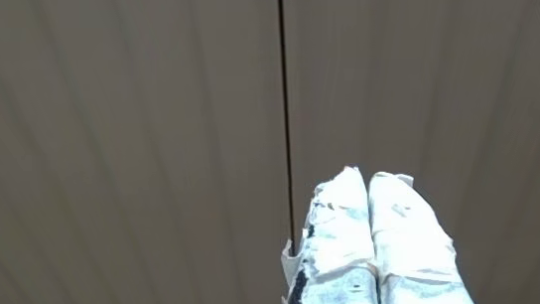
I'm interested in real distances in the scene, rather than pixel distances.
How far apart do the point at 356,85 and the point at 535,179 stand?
18.3 cm

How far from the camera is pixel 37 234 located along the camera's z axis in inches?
23.02

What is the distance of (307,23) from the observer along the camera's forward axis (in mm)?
403

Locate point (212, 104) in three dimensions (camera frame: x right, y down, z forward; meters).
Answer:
(-0.039, -0.031, 0.457)

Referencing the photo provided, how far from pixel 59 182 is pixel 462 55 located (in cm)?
32.2

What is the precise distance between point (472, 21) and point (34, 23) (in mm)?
265

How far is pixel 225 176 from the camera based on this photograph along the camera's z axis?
1.694ft

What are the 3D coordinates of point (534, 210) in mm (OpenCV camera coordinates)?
(229, 50, 544)

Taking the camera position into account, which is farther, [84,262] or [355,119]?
[84,262]

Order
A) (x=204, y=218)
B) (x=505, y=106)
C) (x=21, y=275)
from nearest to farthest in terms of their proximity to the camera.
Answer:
1. (x=505, y=106)
2. (x=204, y=218)
3. (x=21, y=275)

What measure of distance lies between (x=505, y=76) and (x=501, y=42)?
32mm

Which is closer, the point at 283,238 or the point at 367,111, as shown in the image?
the point at 367,111

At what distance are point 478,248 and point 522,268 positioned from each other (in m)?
0.06

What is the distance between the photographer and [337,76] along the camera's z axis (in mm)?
436

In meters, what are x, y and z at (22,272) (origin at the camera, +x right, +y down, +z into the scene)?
(-0.241, 0.118, 0.634)

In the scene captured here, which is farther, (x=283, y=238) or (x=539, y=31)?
(x=283, y=238)

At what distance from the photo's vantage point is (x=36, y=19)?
1.331ft

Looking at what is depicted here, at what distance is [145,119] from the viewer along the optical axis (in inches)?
18.53

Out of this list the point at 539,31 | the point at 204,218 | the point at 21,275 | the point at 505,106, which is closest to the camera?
the point at 539,31

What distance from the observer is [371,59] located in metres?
0.42

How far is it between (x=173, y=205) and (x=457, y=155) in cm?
23.5

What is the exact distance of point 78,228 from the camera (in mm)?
575

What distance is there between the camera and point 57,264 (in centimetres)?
62.3
